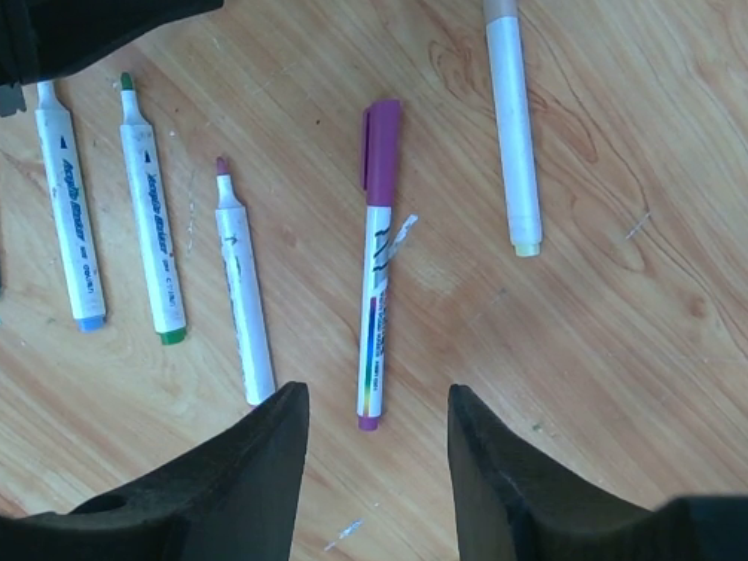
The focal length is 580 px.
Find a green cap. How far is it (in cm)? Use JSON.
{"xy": [170, 338], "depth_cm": 25.1}
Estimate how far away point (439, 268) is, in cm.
25.3
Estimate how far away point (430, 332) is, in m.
0.26
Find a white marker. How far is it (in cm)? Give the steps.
Pixel: (140, 149)
Endpoints: (126, 73), (173, 342)
Apparent size = √((173 - 126)² + (342 - 73)²) = 273 px
Real size ≈ 11.2 cm
Depth = focal length × real size / apparent size = 580 × 11.2 / 273 = 23.8 cm
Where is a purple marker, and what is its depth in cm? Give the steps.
Pixel: (381, 119)
Endpoints: (361, 429), (383, 102)
Apparent size = √((383 - 361)² + (429 - 102)²) = 328 px
Real size ≈ 13.9 cm
Depth = focal length × real size / apparent size = 580 × 13.9 / 328 = 24.6 cm
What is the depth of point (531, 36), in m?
0.23
